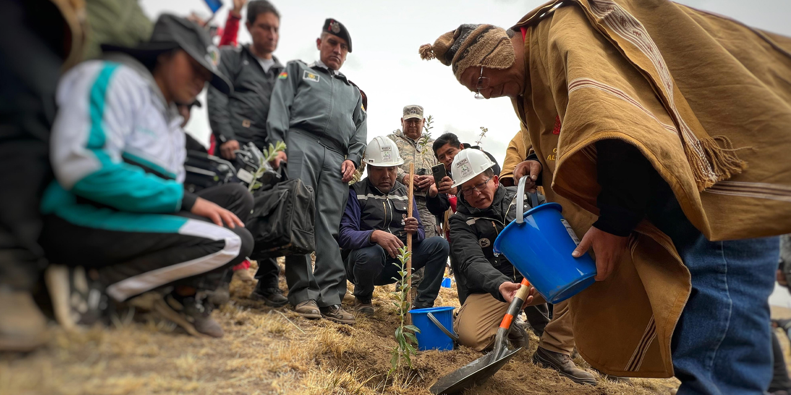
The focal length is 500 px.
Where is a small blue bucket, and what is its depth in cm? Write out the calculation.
Location: (545, 251)
Endpoints: (516, 192), (576, 292)
Apparent size = sqrt((576 - 516)^2 + (292 - 192)^2) = 117 px
Actual size: about 30.4 cm
Depth = focal length * actual size / apparent size = 500 * 30.4 / 117 = 129.9 cm
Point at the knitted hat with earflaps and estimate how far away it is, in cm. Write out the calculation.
Location: (471, 48)
Endpoints: (420, 50), (513, 47)
Apparent size = sqrt((513 - 420)^2 + (50 - 47)^2) = 93 px
Actual size: about 25.8 cm
Depth = focal length * actual size / apparent size = 500 * 25.8 / 93 = 138.7 cm
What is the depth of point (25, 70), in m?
0.498
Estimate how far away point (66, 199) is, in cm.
51.5
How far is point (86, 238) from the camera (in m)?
0.526
